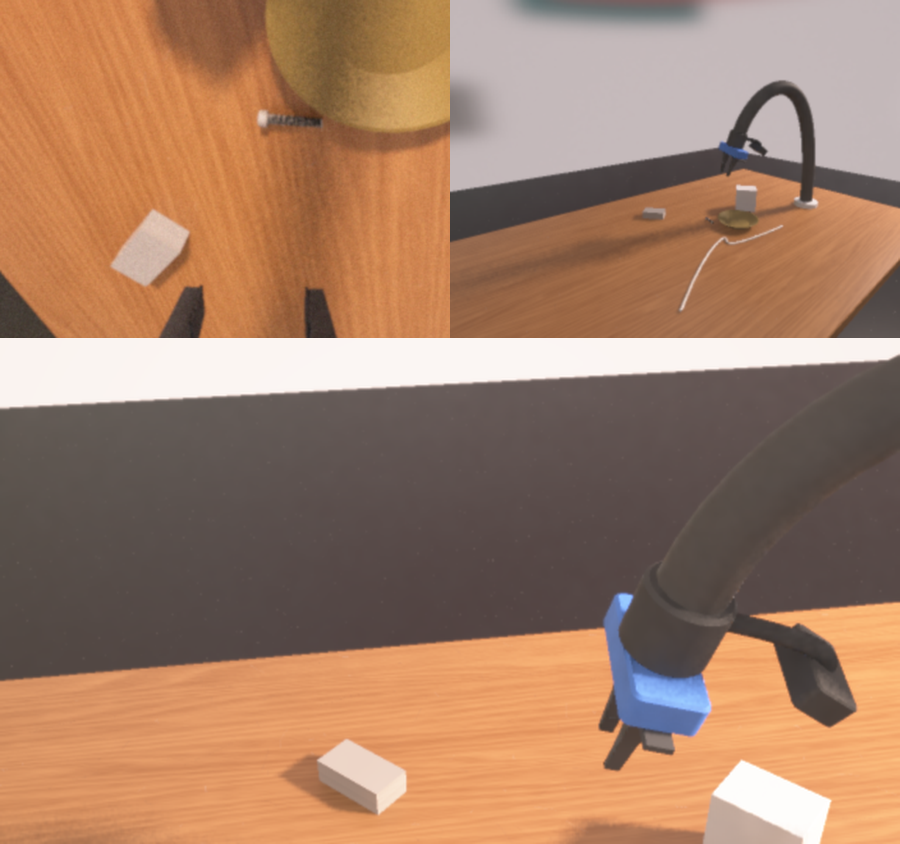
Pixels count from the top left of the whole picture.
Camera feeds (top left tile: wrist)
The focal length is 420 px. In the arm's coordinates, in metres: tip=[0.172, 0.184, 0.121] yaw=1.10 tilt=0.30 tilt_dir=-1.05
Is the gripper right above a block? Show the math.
Block: pixel (149, 249)
Spot straight below the gripper: (315, 64)
Error right in the picture ≈ -0.147 m
Error up in the picture ≈ -0.196 m
Picture right, in the arm's axes = (cos(yaw), sin(yaw)) = (cos(1.10), sin(1.10)) = (0.454, 0.891)
Picture up, in the arm's axes = (-sin(yaw), cos(yaw)) = (-0.891, 0.454)
Move = error right × picture right + error up × picture up = -0.147 × (0.454, 0.891) + (-0.196) × (-0.891, 0.454) = (0.108, -0.220) m
Goal = tip + move = (0.172, 0.184) + (0.108, -0.220) = (0.280, -0.036) m
Distance to move = √(0.108² + (-0.220)²) = 0.245 m
Lined up (within 0.02 m)? 0.245 ≥ 0.02, so no
